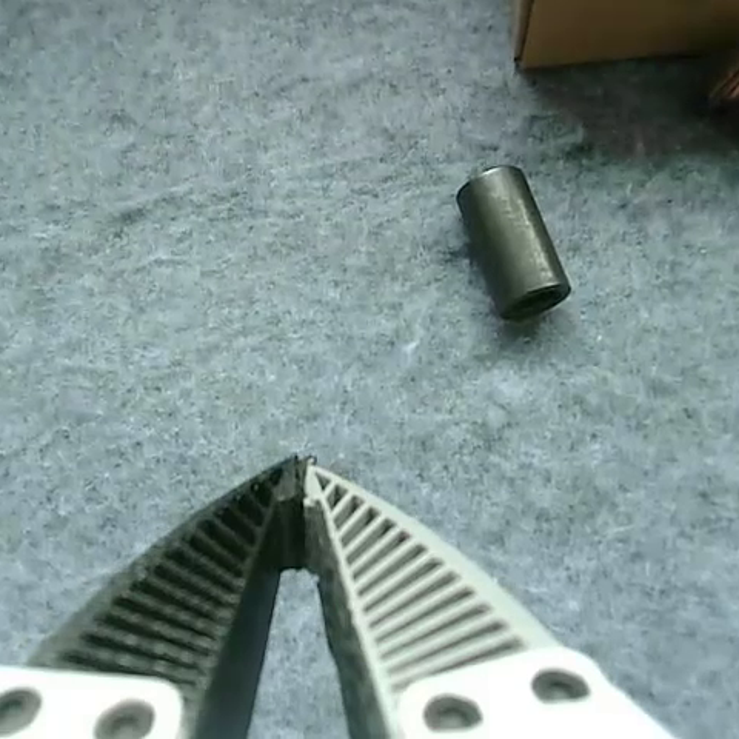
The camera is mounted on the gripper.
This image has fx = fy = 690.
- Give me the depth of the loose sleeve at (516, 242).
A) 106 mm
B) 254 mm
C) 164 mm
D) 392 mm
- C
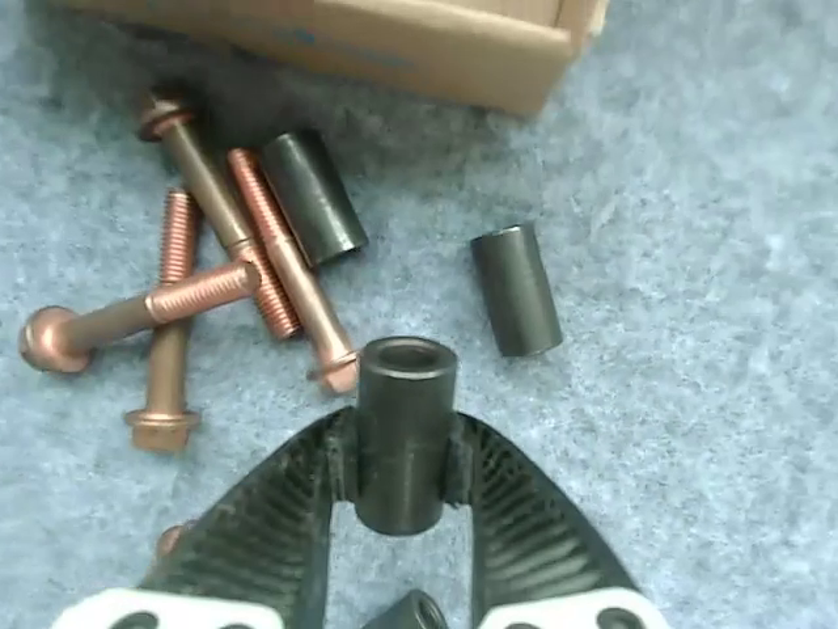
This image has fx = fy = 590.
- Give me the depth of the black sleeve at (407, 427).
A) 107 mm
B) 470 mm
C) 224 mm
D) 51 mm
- A
